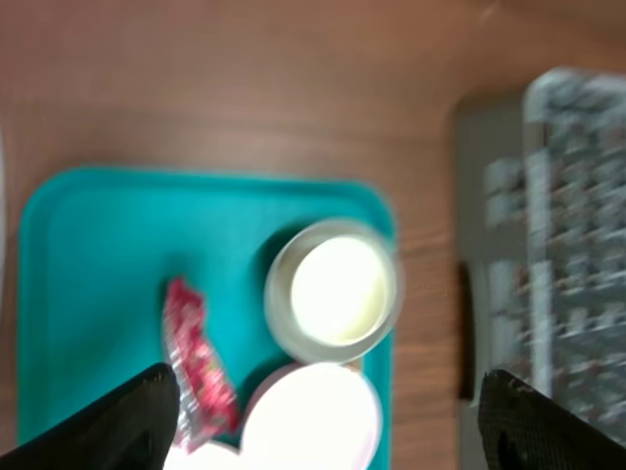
Given the spot at (227, 132) and the spot at (51, 205), return the one closer to the camera. -> In the depth comparison of the spot at (227, 132) and the spot at (51, 205), the closer one is the spot at (51, 205).
Given the spot at (65, 183) and the spot at (316, 192), return the one closer to the camera. -> In the depth comparison of the spot at (65, 183) and the spot at (316, 192), the closer one is the spot at (65, 183).
Given the spot at (191, 323) and the spot at (554, 144), return the one closer to the camera. -> In the depth comparison of the spot at (191, 323) and the spot at (554, 144), the closer one is the spot at (191, 323).
Please compute the straight-line distance between the spot at (316, 192) and the spot at (513, 98). Report lengths in centimeters. -> Measured point to point, the spot at (316, 192) and the spot at (513, 98) are 19.4 cm apart.
What's the range from the camera to the spot at (513, 98)? Report lengths in centimeters. -> The spot at (513, 98) sits 36.7 cm from the camera.
dist the spot at (51, 205) to the spot at (65, 183)? Report lengths in centimeters. -> distance from the spot at (51, 205) to the spot at (65, 183) is roughly 1.9 cm
